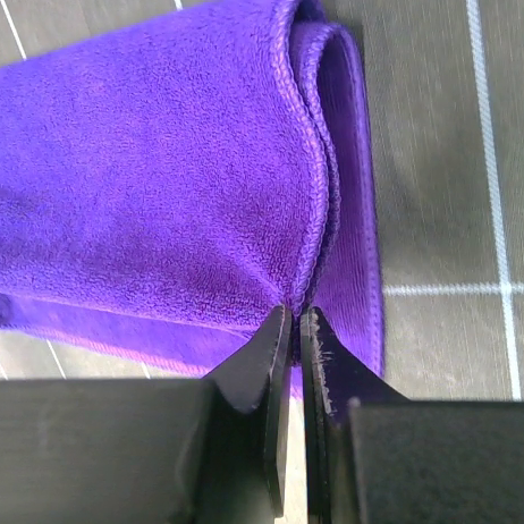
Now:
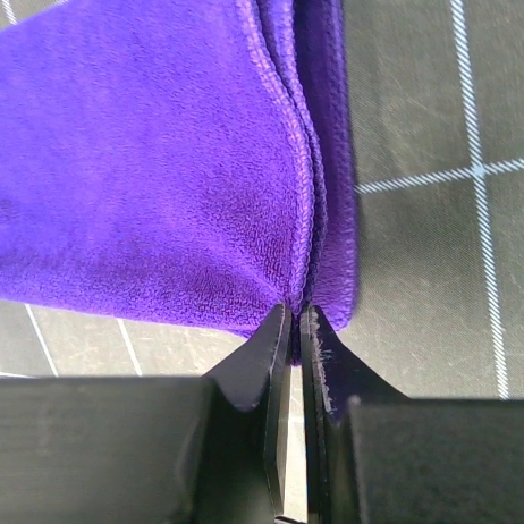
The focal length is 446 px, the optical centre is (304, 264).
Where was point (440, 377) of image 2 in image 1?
hidden
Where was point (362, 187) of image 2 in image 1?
[392, 289]
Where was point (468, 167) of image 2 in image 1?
[497, 284]
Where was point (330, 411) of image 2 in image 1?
on the gripper
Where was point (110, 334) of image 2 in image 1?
hidden
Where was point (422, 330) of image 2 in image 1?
hidden
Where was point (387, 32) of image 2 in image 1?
[419, 157]
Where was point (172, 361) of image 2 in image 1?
hidden
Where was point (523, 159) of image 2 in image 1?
out of view
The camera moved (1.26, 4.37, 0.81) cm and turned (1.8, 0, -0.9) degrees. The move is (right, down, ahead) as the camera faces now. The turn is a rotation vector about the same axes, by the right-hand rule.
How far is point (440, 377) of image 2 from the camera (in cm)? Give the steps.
Match in image 1: hidden, so can't triangulate
Estimated depth ≈ 17.2 cm
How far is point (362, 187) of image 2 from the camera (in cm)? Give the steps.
Match in image 1: (392, 289)
Lens distortion: small
Corrected for the turn = (392, 289) rotated by (-1.8, 0, 0.9) degrees = (392, 304)
Parallax in y = 304 - 187 = 117 px
Pixels from centre = 304 - 264 = 40 px
Depth = (focal length * move down - pixels from centre * move ahead) / parallax = (446 * 4.37 - 40 * 0.81) / 117 = (1949.02 - 32.4) / 117 = 1916.62 / 117 = 16.4 cm
